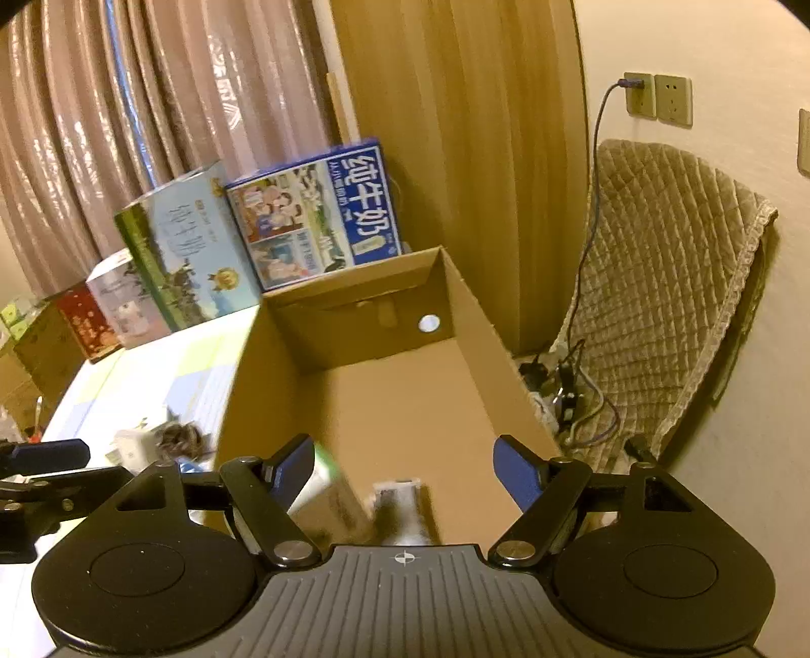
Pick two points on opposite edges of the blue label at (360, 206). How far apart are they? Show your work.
Actual span ≈ 8.9 cm
Edge pixels: (340, 212), (390, 198)
Apparent span = √((390 − 340)² + (212 − 198)²) = 52 px
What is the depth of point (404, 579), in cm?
5.1
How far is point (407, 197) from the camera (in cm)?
71.6
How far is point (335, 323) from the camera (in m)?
0.445
